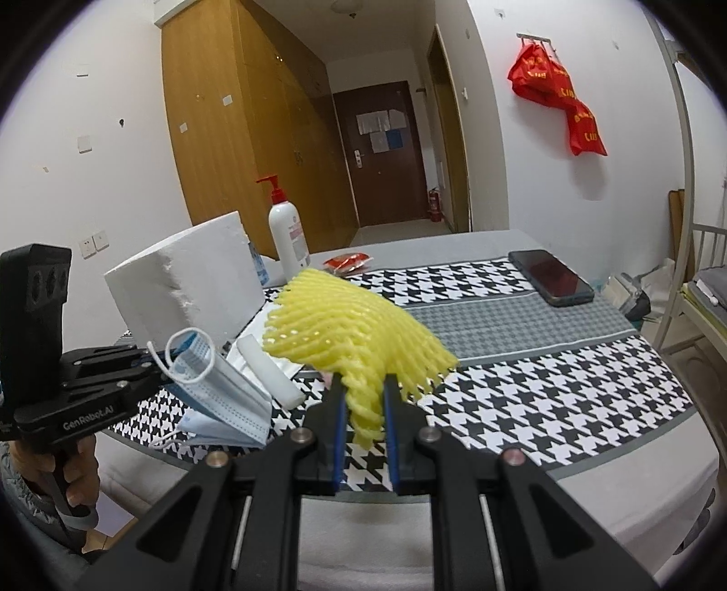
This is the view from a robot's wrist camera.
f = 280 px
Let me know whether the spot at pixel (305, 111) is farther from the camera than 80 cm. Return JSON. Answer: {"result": true}
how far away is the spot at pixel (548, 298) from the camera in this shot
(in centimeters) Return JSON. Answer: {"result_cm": 28.5}
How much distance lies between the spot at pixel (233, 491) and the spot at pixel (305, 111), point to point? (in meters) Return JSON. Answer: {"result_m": 2.748}
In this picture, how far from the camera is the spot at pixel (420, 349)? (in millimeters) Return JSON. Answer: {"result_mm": 124}
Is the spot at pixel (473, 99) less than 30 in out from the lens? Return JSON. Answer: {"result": false}
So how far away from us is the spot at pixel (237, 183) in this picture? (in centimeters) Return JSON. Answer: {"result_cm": 135.2}
